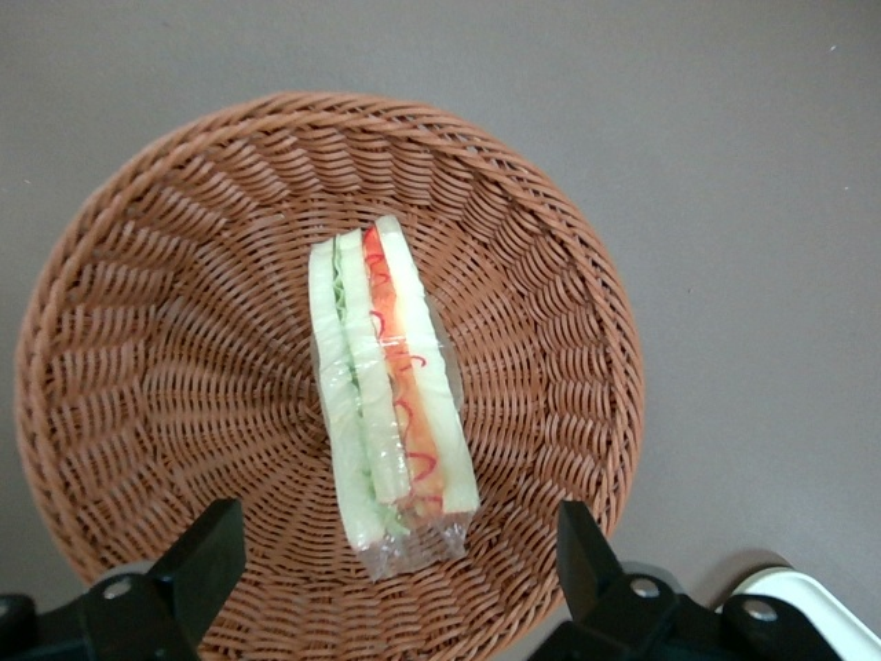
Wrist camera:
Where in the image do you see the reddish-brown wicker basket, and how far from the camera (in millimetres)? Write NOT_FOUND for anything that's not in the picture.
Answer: (167, 358), 284 mm
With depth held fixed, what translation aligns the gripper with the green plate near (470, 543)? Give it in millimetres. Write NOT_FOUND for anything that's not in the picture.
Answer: NOT_FOUND
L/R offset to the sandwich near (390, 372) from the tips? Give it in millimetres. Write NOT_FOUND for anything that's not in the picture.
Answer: left by 8
